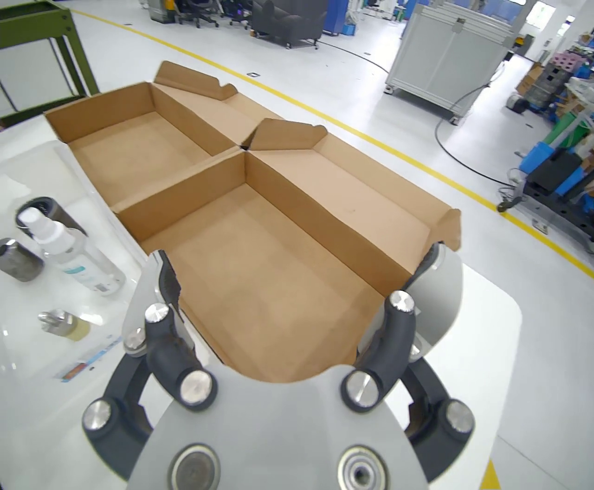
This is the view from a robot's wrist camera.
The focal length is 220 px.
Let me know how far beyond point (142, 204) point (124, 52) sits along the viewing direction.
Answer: about 2.0 metres
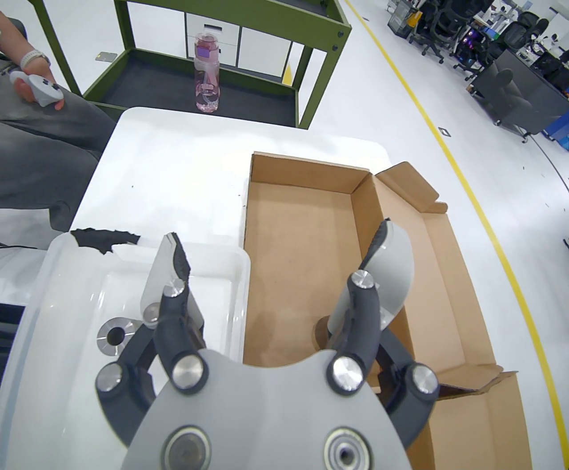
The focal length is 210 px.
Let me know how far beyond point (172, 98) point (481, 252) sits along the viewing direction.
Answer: about 0.6 metres
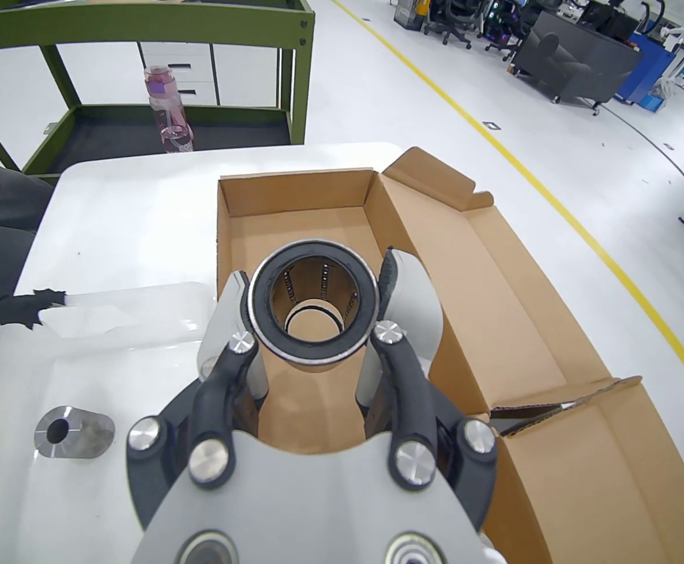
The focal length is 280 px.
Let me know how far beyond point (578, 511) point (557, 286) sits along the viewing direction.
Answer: about 1.0 metres
